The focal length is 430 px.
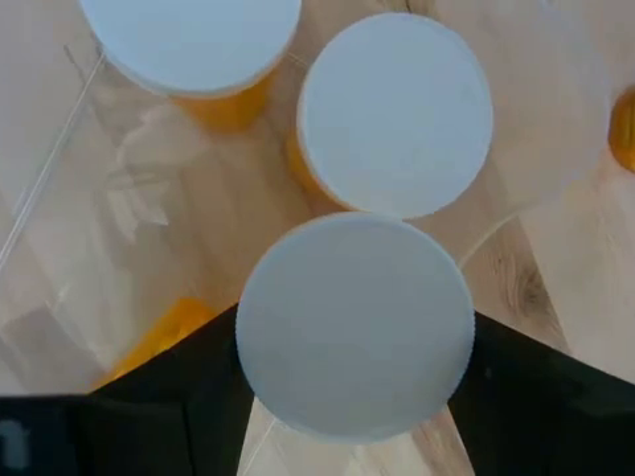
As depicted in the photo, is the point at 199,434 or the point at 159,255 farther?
the point at 159,255

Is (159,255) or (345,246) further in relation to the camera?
(159,255)

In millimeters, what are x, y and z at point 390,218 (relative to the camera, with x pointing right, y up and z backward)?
(14, 4, -80)

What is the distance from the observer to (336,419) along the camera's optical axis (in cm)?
8.2

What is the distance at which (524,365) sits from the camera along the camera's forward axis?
0.068 m

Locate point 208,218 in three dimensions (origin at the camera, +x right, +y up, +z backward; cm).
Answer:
(-4.1, 0.7, -16.1)

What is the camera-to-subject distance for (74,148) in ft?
0.497

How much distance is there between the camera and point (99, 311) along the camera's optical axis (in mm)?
159

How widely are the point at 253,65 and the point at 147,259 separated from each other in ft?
0.318

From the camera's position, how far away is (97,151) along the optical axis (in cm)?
15.3

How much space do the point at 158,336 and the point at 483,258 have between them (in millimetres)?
132

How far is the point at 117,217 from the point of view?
15.6 centimetres

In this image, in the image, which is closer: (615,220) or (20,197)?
(20,197)

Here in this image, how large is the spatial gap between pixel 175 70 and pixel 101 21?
0.017 m

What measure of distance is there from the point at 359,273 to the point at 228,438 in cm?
3.9

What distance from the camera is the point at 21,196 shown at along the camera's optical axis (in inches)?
5.93

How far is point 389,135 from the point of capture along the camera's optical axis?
0.096 meters
